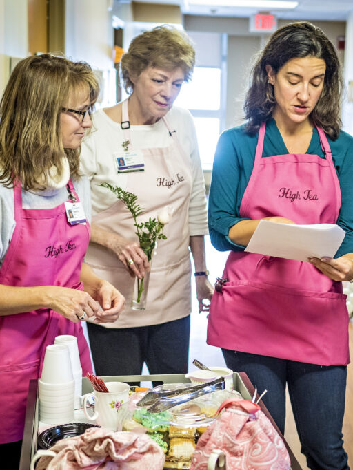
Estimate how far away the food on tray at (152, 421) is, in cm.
144.8
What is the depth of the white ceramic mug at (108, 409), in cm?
151.0
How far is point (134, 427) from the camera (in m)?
1.433
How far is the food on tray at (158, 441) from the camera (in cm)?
138.1
